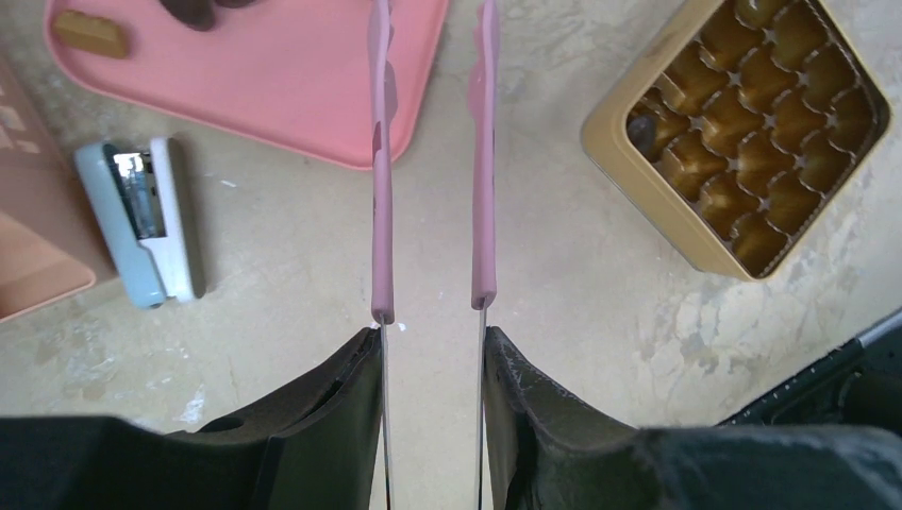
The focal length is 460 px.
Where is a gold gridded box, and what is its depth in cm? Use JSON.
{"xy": [753, 87], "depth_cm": 33.9}
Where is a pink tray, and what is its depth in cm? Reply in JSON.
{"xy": [264, 79], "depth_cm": 30.0}
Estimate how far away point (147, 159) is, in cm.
27.8
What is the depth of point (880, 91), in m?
0.351
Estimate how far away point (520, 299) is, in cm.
36.5
